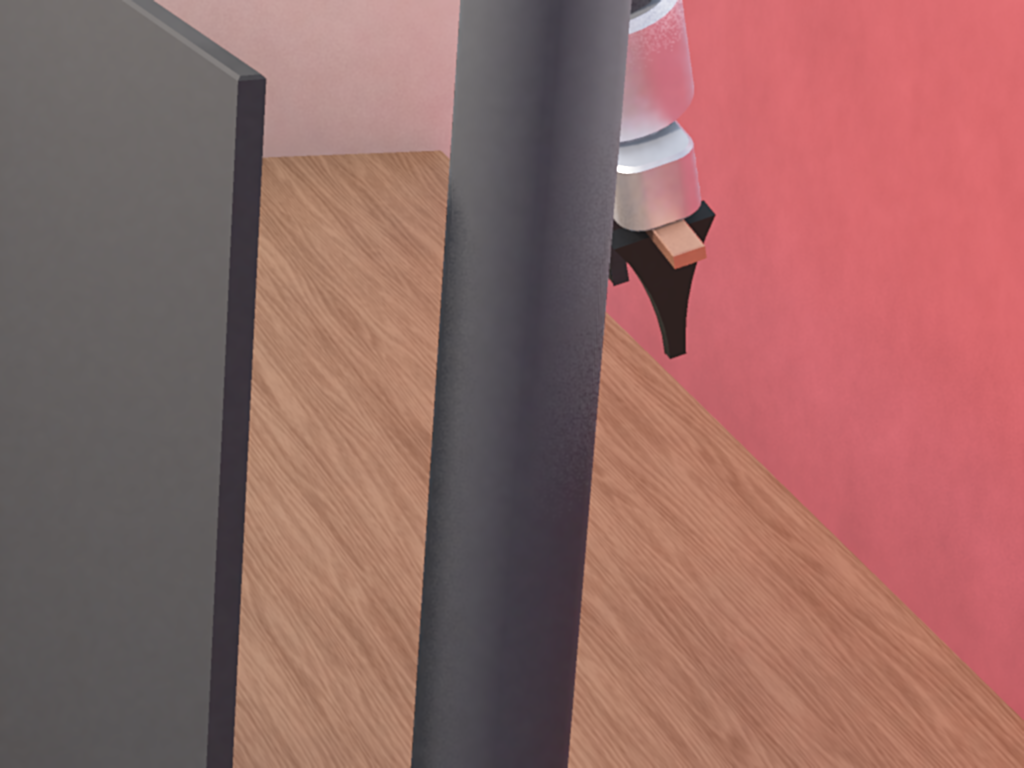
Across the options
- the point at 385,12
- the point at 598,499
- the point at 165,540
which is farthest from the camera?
the point at 385,12

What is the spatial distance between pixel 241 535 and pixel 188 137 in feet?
0.353

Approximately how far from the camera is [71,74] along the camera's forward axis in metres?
1.042

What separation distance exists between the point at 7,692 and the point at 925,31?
917 millimetres

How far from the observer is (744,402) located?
2193mm

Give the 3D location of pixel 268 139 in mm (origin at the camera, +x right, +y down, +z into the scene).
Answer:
(-152, -153, 2311)

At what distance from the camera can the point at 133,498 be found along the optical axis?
1036 mm

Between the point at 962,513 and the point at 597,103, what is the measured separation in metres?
1.021

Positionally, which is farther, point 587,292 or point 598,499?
point 598,499

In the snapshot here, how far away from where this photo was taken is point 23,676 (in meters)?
1.134

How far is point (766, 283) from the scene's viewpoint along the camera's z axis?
7.062ft

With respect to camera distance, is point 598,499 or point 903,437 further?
point 903,437

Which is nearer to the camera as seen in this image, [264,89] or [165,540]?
[264,89]

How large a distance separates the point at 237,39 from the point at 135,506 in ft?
4.167

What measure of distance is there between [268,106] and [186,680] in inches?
51.69

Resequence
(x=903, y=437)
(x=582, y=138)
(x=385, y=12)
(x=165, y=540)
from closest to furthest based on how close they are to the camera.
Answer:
1. (x=582, y=138)
2. (x=165, y=540)
3. (x=903, y=437)
4. (x=385, y=12)

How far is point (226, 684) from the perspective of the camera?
3.296ft

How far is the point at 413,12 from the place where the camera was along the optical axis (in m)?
2.313

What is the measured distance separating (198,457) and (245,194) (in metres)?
0.080

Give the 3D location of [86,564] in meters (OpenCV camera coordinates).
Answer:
(-0.124, 0.053, 1.075)

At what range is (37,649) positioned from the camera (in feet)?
3.675

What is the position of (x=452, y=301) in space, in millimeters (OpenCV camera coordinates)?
(-16, -22, 968)

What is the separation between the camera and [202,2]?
2.263 m
